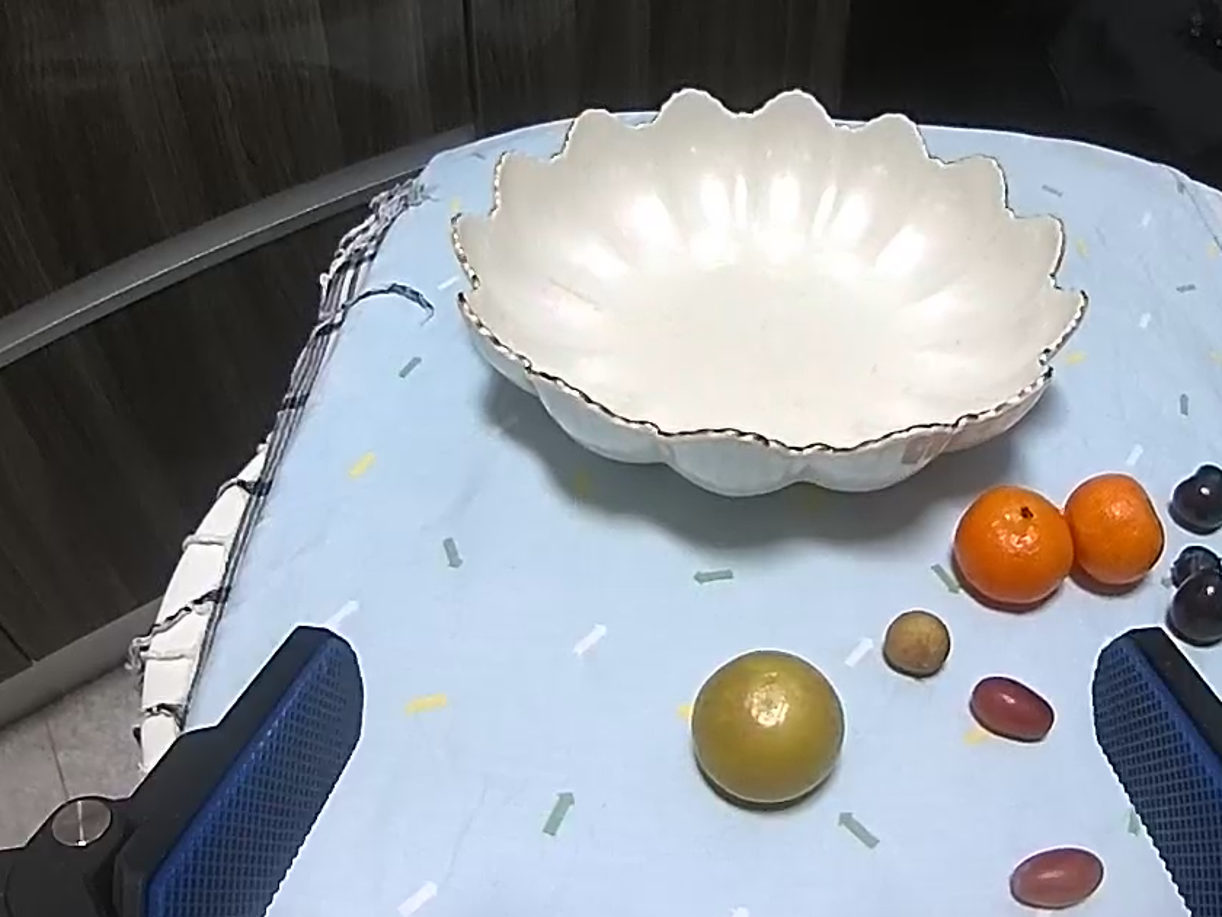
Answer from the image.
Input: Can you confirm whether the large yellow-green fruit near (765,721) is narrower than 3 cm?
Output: no
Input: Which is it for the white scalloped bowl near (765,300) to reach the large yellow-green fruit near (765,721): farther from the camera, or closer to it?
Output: closer
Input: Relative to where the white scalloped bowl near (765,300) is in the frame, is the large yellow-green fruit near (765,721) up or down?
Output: down
